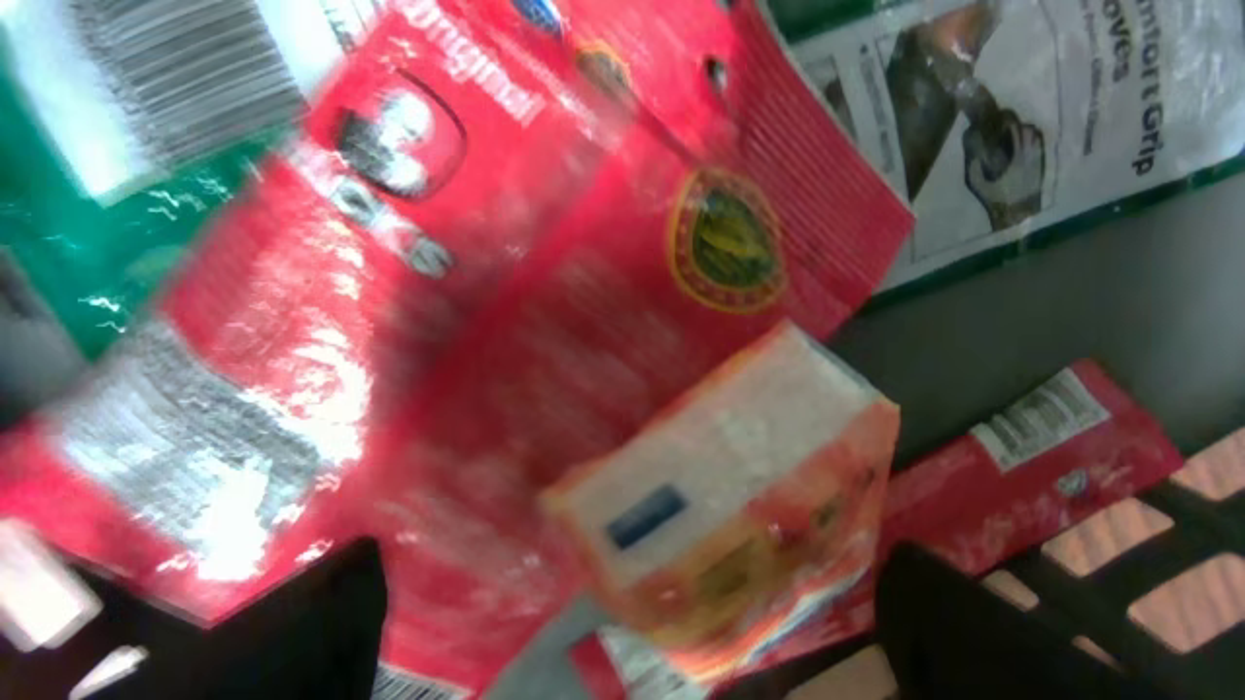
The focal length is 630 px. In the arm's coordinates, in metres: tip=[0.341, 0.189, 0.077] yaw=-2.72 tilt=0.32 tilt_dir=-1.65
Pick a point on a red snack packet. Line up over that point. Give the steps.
Red snack packet: at (502, 253)
Where the gripper would land: (621, 573)
Error right in the image ~ -0.017 m
Error up in the image ~ 0.047 m
Image right, in the arm's axes = (cos(yaw), sin(yaw)) = (cos(-2.72), sin(-2.72)) = (-0.912, -0.409)
Image up, in the arm's axes = (-sin(yaw), cos(yaw)) = (0.409, -0.912)
Move = error right * image right + error up * image up = -0.017 * (-0.912, -0.409) + 0.047 * (0.409, -0.912) = (0.035, -0.036) m
Target = tip + move = (0.341, 0.189) + (0.035, -0.036) = (0.376, 0.153) m
Distance to move = sqrt(0.035**2 + (-0.036)**2) = 0.050 m
Lined up to begin with (within 0.02 m)? 0.050 >= 0.02, so no
